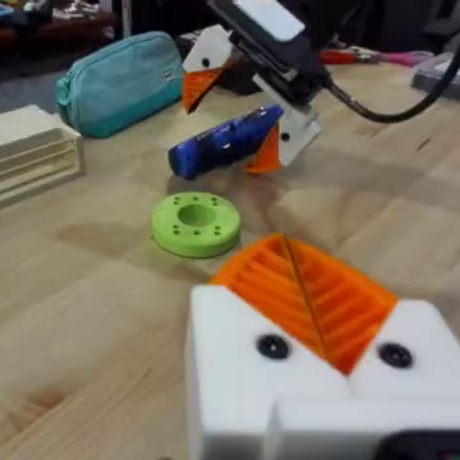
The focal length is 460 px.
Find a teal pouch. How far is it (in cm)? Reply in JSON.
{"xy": [120, 83], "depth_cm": 63.6}
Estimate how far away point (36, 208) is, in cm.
49.9
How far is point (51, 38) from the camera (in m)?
1.492
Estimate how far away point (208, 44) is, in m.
0.501
